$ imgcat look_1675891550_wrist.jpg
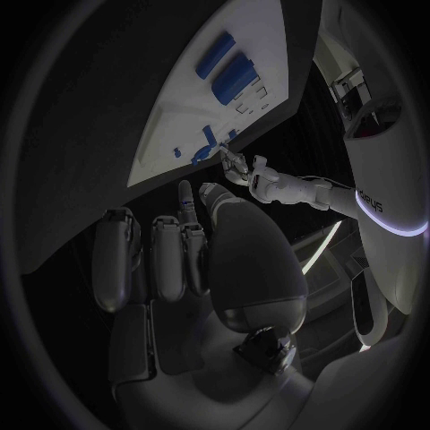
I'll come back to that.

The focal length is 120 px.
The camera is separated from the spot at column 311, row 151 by 1040 millimeters.
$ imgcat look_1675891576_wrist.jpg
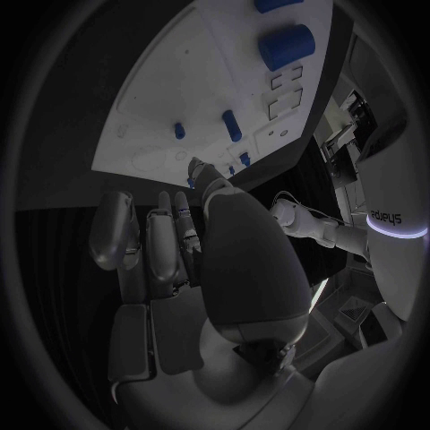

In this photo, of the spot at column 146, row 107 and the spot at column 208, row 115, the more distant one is the spot at column 208, row 115.
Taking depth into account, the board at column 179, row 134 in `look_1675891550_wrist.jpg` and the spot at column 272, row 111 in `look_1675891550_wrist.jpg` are 382 millimeters apart.
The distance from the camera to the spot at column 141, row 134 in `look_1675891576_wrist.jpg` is 136 millimeters.
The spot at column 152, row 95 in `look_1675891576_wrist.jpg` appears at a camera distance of 92 millimeters.
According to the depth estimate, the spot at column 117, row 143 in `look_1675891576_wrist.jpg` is 130 millimeters from the camera.
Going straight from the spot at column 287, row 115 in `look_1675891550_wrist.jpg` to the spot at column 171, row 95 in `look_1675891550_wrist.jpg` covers 675 millimeters.
